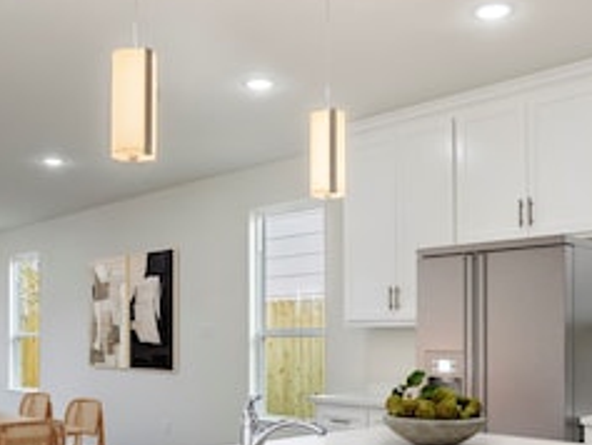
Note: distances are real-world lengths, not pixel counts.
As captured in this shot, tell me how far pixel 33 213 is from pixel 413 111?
520 cm

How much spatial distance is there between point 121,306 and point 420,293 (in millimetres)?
4129

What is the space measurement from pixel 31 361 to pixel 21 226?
5.38ft

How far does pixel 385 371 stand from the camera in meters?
4.97

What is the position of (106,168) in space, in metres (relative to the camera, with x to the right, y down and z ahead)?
(-1.54, -0.40, 6.30)

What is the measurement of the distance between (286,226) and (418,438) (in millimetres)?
3660

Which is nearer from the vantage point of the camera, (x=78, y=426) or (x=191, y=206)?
(x=78, y=426)

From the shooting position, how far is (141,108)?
189 centimetres

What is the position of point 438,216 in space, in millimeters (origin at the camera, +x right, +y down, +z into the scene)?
(814, -16, 4426)

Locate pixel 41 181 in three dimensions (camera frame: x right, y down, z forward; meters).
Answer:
(-2.22, -0.33, 6.77)

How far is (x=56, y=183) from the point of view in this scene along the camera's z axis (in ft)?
22.6

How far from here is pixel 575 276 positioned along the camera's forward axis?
142 inches

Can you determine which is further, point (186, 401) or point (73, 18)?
point (186, 401)

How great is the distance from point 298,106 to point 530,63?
4.42 feet

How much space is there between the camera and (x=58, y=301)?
853 centimetres

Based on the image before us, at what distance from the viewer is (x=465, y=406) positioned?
248 cm

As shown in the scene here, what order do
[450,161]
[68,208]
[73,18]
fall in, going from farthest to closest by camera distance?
[68,208] > [450,161] > [73,18]

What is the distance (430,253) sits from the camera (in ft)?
13.4

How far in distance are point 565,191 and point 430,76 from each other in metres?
0.92

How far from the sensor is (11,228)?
954cm

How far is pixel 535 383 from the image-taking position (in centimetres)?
355

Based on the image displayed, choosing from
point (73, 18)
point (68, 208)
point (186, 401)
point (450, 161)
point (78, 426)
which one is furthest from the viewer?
point (68, 208)

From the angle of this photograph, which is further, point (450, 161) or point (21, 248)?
point (21, 248)
